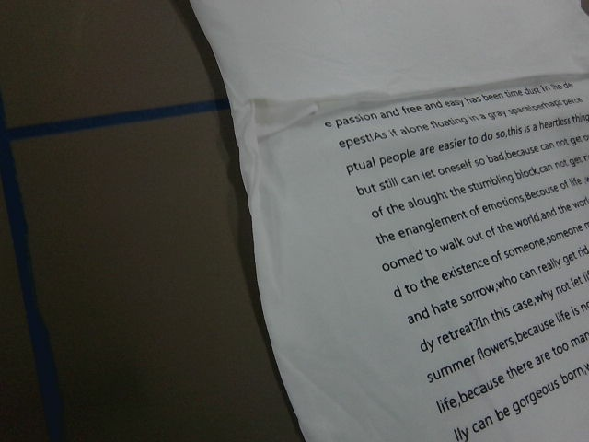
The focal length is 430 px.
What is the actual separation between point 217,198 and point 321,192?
8.3 centimetres

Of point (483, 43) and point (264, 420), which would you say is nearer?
point (264, 420)

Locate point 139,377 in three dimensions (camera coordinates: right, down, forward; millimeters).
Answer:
(-98, 97, 270)

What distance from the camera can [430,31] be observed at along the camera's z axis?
44.5cm

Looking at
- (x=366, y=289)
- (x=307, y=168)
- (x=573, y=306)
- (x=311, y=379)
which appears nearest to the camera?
(x=311, y=379)

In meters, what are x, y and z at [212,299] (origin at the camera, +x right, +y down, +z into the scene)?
(-0.057, 0.053, 0.297)

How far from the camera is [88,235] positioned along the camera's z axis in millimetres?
289

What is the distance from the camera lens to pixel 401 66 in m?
0.416

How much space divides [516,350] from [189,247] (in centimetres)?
27.3

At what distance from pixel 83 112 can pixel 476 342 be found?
34.9 centimetres

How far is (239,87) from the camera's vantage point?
0.355 meters

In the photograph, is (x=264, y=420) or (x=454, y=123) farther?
(x=454, y=123)

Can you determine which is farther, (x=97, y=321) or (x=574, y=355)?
(x=574, y=355)

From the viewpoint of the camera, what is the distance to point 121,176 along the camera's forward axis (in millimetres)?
308

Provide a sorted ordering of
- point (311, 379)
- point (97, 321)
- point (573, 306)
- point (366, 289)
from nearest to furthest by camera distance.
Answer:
point (97, 321)
point (311, 379)
point (366, 289)
point (573, 306)

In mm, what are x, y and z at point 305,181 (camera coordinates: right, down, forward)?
(8, -33, 344)

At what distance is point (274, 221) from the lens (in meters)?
0.324

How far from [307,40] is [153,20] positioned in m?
0.136

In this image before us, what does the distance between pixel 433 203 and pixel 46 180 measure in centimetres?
30.0

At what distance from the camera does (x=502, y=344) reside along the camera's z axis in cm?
34.6

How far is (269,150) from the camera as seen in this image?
0.345 m

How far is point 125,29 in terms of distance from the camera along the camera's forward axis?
35.0 centimetres

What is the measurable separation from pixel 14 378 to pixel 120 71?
9.01 inches
